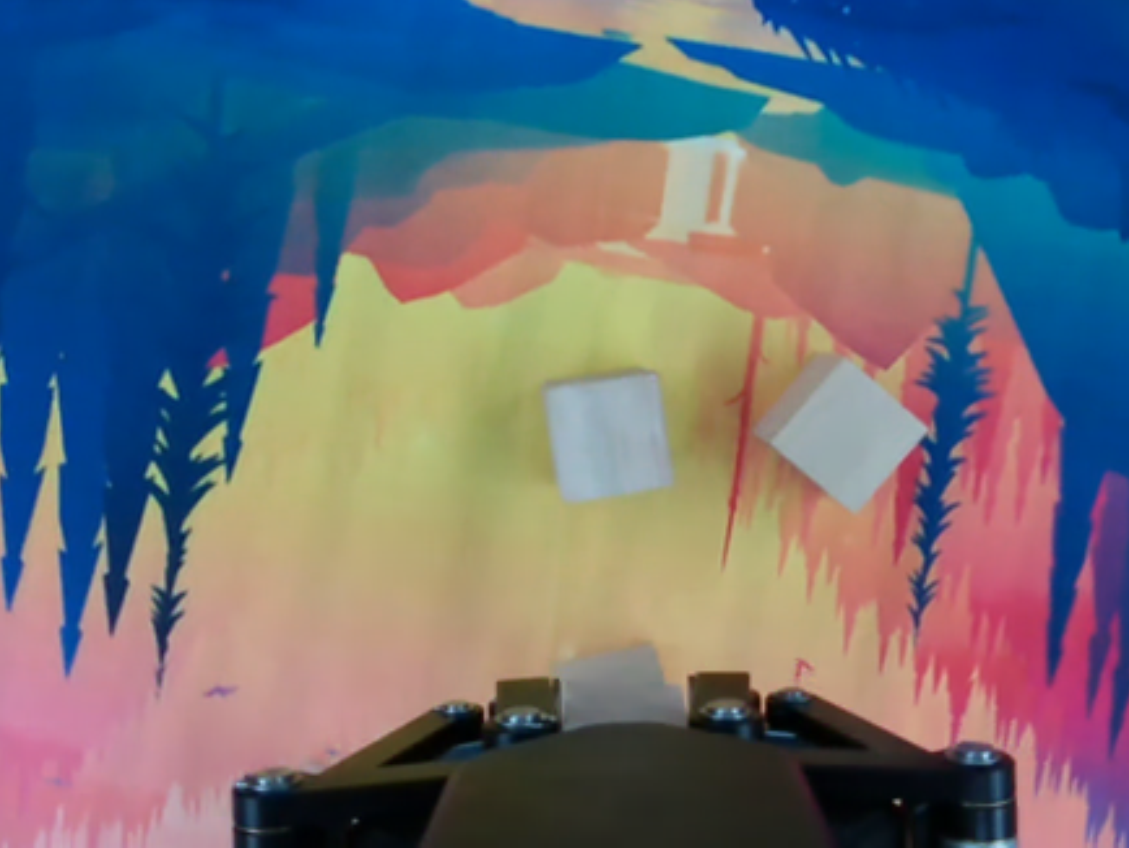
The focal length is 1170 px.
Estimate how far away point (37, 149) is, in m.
0.311
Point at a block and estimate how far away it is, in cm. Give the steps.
Position in the image: (838, 427)
Opposite edges: (791, 388), (893, 473)
Size in the image = sqrt((893 - 791)**2 + (473 - 388)**2) = 133 px
Real size ~ 3.5 cm
Depth = focal length * real size / size in the image = 1170 * 3.5 / 133 = 30.8 cm
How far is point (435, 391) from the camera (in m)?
0.324
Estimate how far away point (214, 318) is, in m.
0.318
